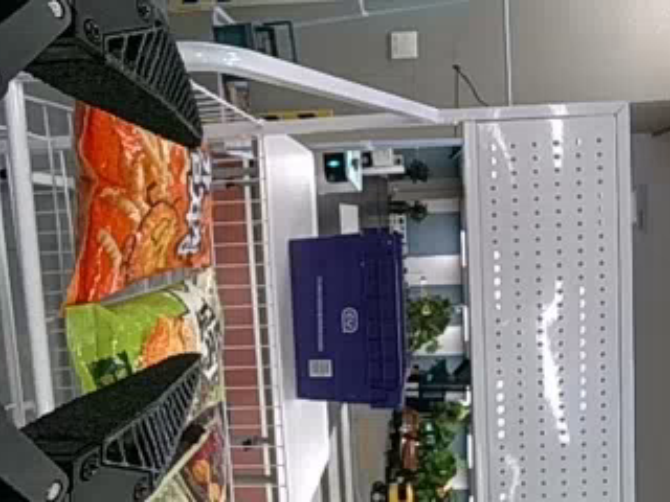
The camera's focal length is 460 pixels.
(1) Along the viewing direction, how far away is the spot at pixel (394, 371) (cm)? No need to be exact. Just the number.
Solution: 134
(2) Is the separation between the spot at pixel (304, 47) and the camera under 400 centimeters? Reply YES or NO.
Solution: YES
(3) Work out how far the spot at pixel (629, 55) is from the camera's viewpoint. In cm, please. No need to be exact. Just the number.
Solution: 194
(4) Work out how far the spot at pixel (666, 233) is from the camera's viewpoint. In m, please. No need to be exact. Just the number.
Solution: 2.55
